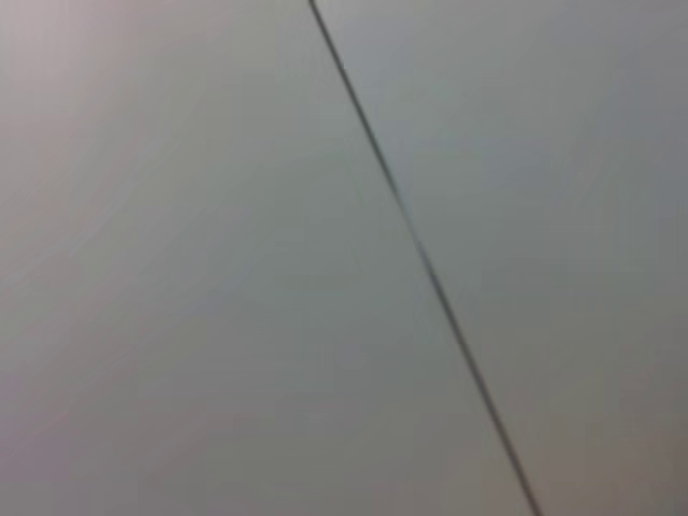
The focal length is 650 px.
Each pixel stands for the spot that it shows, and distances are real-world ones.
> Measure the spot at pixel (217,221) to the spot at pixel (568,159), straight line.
Around 26.6 cm.
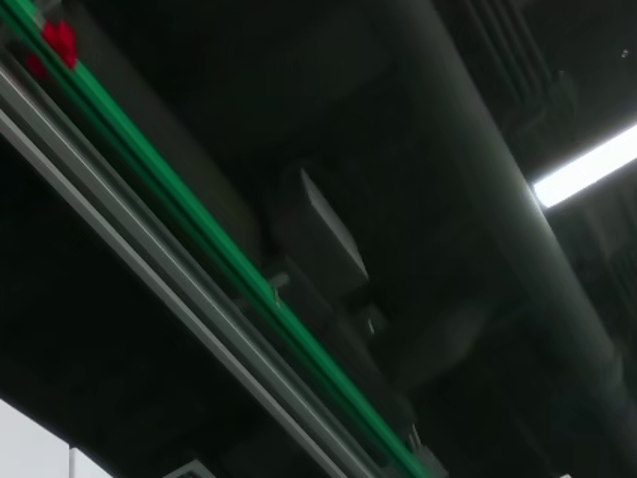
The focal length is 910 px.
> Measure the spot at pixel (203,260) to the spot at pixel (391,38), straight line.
Around 76.0 cm.
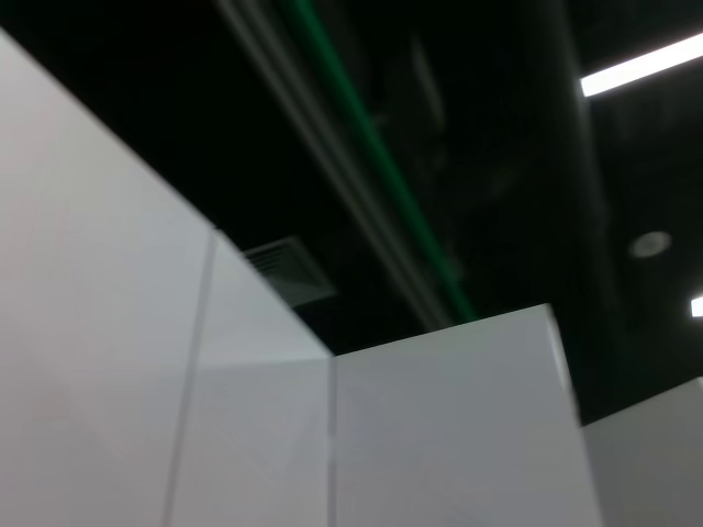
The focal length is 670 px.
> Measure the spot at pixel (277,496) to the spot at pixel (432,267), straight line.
Around 224.9 cm.
